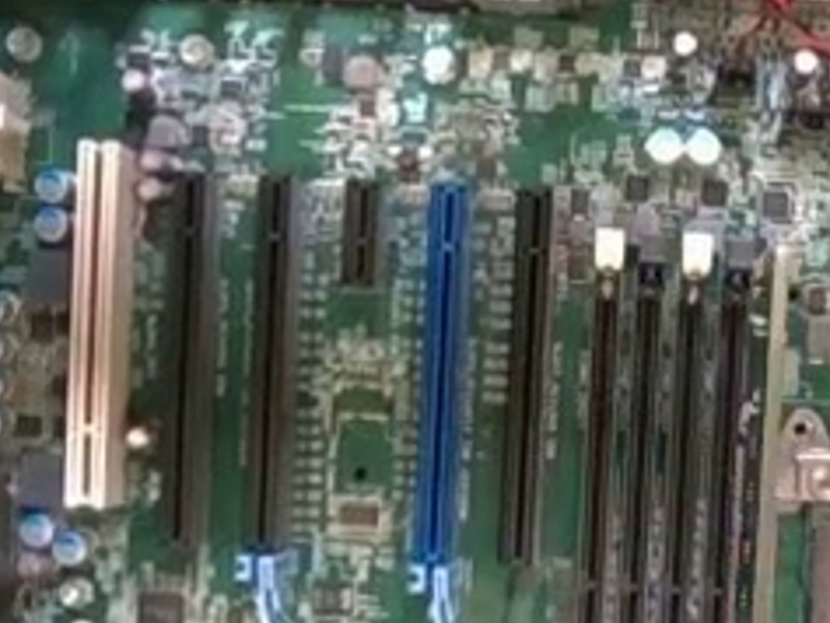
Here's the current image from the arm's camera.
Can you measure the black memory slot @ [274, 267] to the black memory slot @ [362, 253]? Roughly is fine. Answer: 2 cm
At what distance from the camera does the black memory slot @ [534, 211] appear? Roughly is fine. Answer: 33 cm
